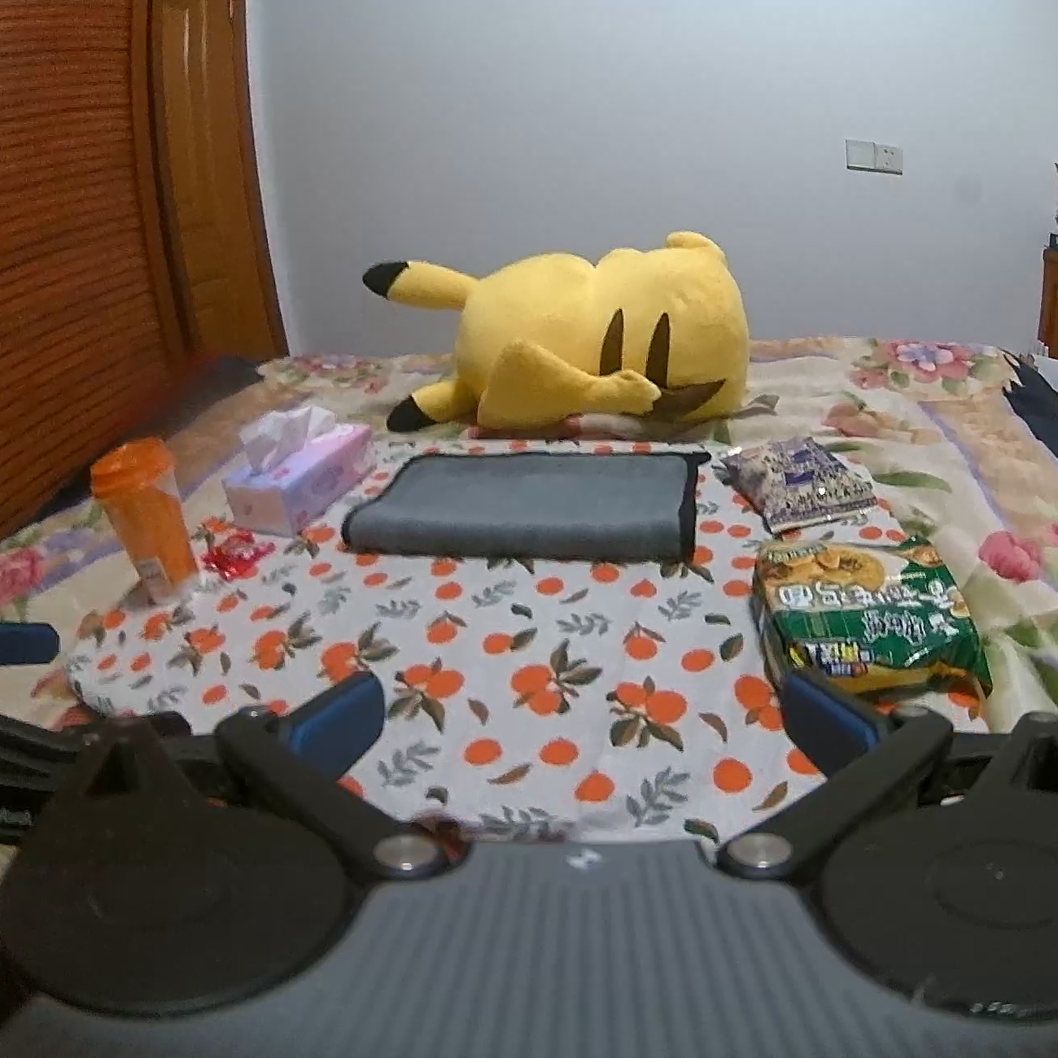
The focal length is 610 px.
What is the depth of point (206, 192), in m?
1.411
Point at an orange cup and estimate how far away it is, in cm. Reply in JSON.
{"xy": [133, 479], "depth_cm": 38.5}
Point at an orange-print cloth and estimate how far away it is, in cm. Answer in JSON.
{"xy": [590, 703], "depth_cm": 34.6}
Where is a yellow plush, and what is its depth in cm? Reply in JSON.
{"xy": [635, 332], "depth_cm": 70.0}
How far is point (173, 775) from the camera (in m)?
0.061
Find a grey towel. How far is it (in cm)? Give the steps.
Location: (522, 504)
Edge pixels: (357, 507), (695, 507)
Size in pixels = 695 - 357 = 338 px
True size ≈ 30.7 cm
Distance from the camera = focal length · true size / size in pixels = 610 · 30.7 / 338 = 55.4 cm
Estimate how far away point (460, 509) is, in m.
0.527
